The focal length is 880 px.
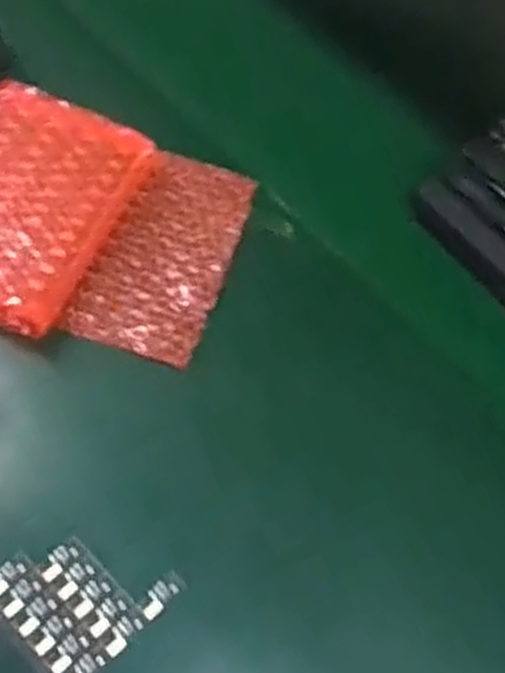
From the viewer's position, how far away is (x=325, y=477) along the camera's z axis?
0.494 m

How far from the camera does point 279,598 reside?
46.6 centimetres

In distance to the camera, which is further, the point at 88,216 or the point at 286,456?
the point at 286,456

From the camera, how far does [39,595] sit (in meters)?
0.373

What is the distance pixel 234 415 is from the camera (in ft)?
1.652

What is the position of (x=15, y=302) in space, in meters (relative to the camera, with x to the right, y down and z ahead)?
(-0.110, -0.016, 0.410)

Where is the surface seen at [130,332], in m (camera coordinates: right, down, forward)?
(-0.059, -0.003, 0.425)

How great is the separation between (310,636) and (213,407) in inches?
5.12

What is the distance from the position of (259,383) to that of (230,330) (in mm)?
35

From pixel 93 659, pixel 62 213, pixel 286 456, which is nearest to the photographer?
pixel 93 659

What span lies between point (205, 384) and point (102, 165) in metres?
0.139

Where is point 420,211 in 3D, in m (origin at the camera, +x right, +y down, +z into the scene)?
(0.090, -0.068, 0.468)

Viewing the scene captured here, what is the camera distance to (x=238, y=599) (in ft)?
1.528

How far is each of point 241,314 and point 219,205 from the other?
0.073 meters

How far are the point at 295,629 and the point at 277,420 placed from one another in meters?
0.111

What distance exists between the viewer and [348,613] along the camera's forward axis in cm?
45.8

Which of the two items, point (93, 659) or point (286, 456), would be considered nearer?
point (93, 659)

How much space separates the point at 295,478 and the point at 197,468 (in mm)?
54

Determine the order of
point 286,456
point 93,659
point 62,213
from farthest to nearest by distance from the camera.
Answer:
point 286,456 > point 62,213 > point 93,659

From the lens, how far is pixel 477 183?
1.531 ft

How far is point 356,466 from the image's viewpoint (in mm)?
494

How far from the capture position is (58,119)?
0.455 m
